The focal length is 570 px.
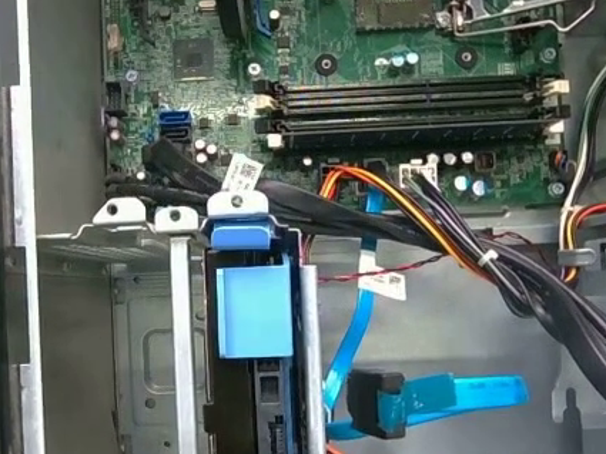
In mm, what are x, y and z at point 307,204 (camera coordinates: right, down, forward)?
(1, -9, 239)

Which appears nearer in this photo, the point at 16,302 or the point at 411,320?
the point at 16,302

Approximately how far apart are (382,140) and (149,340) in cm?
16.5

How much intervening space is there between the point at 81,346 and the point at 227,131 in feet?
0.442

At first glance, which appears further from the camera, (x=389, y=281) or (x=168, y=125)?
(x=168, y=125)

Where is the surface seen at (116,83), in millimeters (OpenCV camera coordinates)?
(-98, -76, 297)

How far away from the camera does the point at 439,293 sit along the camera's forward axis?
1.060 ft

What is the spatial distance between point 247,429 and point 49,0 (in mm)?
194

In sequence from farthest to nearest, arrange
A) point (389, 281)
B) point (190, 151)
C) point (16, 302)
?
point (190, 151) → point (389, 281) → point (16, 302)

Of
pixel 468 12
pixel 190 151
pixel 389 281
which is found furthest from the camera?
pixel 468 12

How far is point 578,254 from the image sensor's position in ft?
0.920

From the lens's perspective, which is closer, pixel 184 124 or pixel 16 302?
pixel 16 302

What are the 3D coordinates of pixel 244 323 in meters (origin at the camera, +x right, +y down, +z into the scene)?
(-0.017, 0.028, 0.159)

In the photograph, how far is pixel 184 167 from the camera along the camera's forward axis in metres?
0.245

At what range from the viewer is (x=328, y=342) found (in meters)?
0.313

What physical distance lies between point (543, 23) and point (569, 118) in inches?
2.11

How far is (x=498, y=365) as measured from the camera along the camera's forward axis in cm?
31.9

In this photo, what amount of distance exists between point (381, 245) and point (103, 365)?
0.506 feet

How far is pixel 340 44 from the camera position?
0.316 metres

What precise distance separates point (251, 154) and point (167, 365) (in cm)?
12.5

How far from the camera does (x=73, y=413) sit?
226 millimetres

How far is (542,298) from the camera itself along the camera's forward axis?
243 millimetres

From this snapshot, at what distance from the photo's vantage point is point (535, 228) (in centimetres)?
31.8
